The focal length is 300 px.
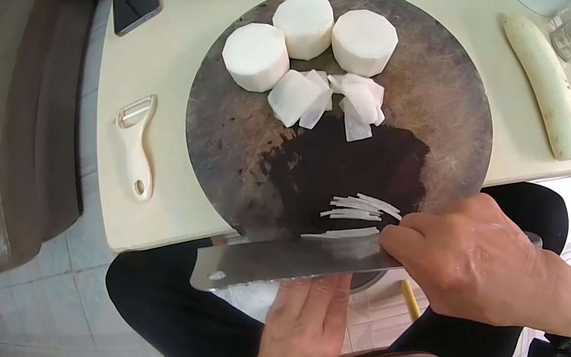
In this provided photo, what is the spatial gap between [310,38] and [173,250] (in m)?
0.284

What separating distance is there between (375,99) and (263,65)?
0.341ft

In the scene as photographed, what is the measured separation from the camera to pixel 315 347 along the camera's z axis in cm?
19.8

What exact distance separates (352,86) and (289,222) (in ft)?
0.449

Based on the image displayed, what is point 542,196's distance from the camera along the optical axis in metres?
0.272

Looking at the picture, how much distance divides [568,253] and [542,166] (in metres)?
0.830

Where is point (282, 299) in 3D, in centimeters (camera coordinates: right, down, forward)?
(-0.4, 9.9, 22.8)

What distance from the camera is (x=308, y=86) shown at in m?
0.256

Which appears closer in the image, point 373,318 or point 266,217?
point 266,217

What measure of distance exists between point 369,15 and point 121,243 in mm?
365

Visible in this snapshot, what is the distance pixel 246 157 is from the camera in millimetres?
272

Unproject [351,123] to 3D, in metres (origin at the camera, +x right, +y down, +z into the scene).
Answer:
(0.059, -0.052, 0.265)

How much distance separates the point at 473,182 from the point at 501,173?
8.9 cm

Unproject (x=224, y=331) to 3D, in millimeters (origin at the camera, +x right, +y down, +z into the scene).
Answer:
(-86, 196, 343)

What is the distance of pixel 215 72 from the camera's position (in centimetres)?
28.5

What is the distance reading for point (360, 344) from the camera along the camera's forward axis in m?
0.715

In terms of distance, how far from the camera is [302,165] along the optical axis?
267 millimetres

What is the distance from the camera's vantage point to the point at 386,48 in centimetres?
22.9

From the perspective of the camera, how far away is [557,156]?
0.846 ft
